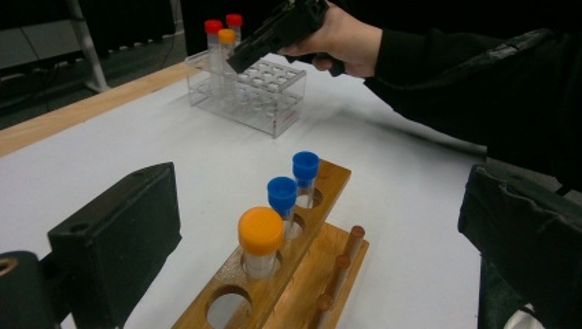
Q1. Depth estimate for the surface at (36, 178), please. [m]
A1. Maybe 0.32 metres.

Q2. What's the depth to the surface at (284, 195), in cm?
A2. Maybe 16 centimetres.

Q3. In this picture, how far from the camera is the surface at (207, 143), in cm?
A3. It's about 39 centimetres away.

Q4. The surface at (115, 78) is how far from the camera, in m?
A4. Looks like 1.88 metres.

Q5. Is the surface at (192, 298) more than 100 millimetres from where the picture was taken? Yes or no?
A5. yes

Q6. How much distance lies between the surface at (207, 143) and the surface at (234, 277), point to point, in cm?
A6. approx 26 centimetres

